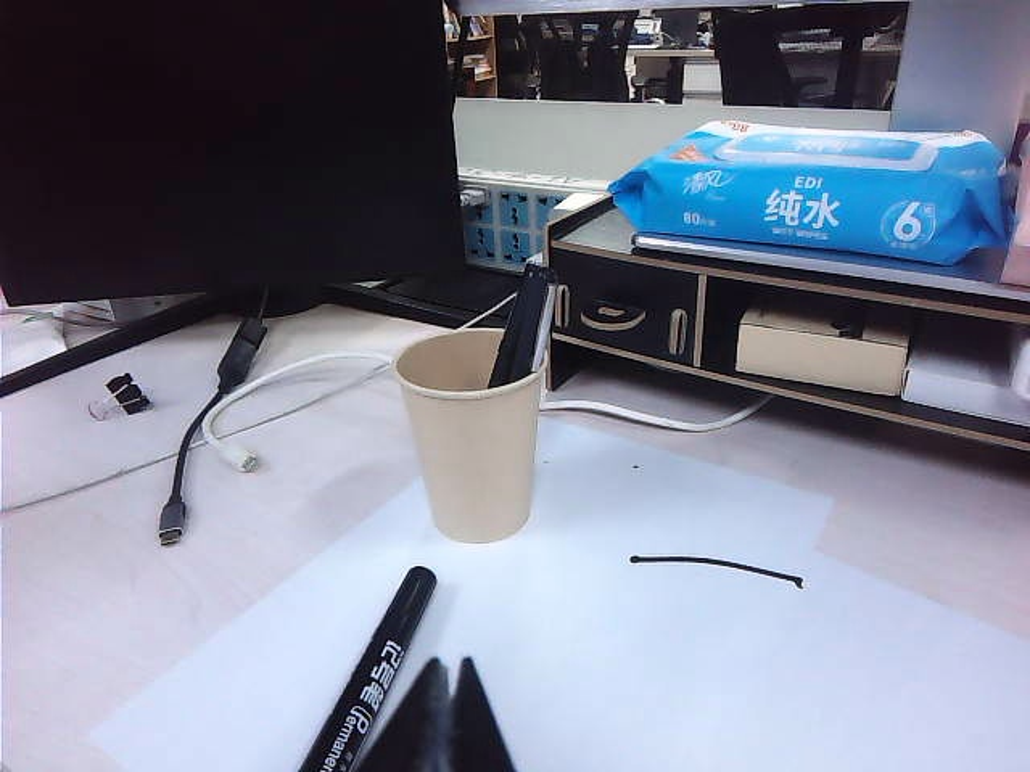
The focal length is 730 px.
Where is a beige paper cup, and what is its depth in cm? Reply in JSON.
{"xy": [473, 430], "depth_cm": 33.7}
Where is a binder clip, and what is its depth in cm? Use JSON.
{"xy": [126, 398], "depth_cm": 50.7}
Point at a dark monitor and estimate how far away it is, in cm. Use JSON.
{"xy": [216, 145], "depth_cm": 53.6}
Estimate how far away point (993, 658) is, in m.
0.30
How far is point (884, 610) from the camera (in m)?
0.33
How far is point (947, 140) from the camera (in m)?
0.43
